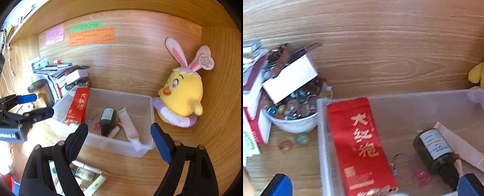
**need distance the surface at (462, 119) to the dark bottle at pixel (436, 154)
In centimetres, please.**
~12.9cm

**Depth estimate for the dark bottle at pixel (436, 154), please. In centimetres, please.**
Close to 23.9cm.

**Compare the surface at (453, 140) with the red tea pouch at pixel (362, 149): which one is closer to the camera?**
The red tea pouch at pixel (362, 149).

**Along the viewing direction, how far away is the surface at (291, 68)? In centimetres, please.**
About 26.8cm from the camera.

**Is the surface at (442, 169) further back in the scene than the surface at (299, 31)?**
no

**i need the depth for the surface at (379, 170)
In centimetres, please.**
The camera is 22.4cm from the surface at (379, 170).

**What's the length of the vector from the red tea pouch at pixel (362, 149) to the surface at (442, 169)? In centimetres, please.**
Roughly 10.0cm.

